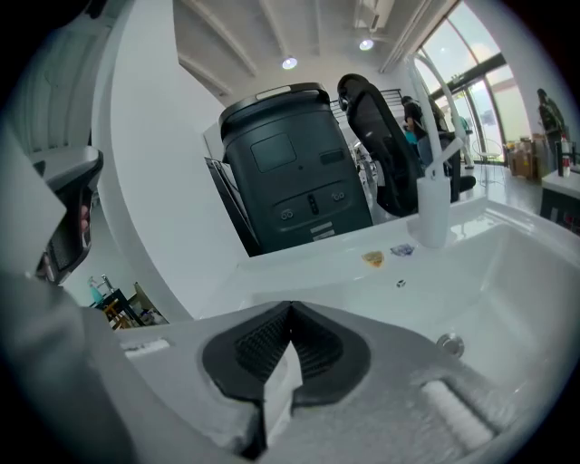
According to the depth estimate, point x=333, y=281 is 8.4 inches from the camera.
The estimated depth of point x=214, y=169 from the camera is 29.7 inches.
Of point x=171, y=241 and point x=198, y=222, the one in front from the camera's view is point x=171, y=241.
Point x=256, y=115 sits 16.7 inches from the camera.
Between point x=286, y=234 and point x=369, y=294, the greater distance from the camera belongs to point x=286, y=234.
